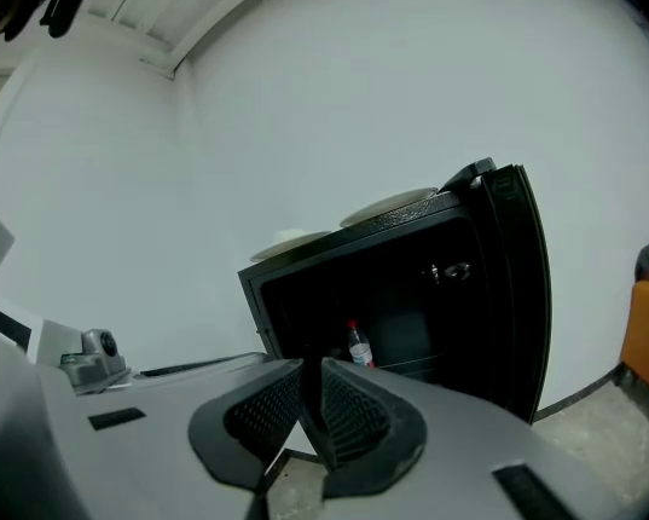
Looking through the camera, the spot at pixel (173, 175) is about 0.687 m away.
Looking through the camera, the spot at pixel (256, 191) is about 0.684 m away.
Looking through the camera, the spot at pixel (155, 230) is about 0.572 m away.
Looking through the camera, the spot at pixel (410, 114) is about 0.472 m away.
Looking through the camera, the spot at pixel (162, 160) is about 0.644 m away.
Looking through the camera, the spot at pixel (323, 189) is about 0.597 m away.
